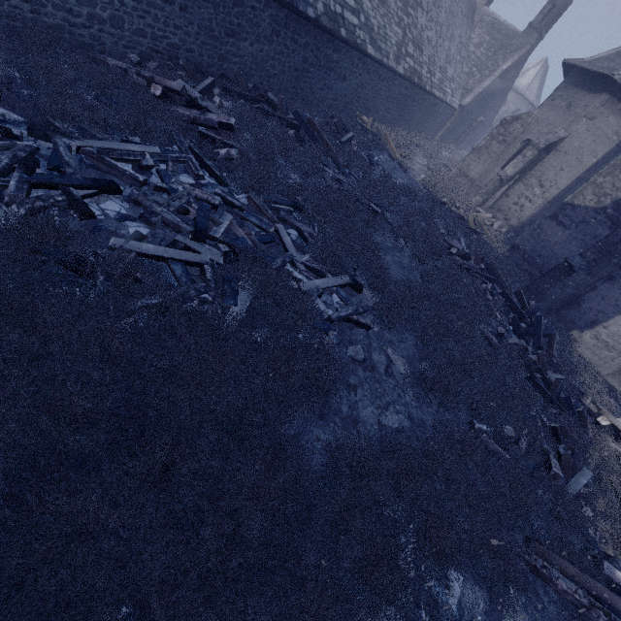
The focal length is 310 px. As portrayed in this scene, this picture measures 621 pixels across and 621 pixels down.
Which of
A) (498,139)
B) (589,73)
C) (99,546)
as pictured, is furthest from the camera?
(498,139)

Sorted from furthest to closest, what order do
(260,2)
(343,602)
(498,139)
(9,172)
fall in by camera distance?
1. (498,139)
2. (260,2)
3. (9,172)
4. (343,602)

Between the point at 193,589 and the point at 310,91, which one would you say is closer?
the point at 193,589

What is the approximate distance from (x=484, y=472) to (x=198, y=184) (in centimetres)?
742

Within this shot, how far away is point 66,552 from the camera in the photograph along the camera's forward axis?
95.3 inches

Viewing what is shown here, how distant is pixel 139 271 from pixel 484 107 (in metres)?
36.1

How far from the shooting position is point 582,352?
39.0 feet

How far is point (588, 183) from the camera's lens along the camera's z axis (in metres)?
12.0

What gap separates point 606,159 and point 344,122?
462 inches

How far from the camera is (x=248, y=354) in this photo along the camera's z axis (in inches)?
162

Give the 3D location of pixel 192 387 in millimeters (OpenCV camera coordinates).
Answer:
(-1340, 877, 3529)

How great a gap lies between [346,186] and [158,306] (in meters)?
7.16

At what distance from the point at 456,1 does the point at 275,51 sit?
70.4 ft

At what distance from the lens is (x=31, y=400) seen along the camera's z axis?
2.72 metres

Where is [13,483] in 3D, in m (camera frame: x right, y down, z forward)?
(-2.31, 1.34, 2.41)

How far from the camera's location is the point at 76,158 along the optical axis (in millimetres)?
5094

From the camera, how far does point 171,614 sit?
245cm

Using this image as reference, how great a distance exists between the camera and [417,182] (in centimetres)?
1547

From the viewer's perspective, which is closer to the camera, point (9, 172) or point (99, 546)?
point (99, 546)

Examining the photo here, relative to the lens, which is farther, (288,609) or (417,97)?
(417,97)

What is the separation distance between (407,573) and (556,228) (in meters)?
14.6

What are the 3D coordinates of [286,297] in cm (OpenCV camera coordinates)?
(-39, -22, 511)

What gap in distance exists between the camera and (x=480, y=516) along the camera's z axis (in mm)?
4414
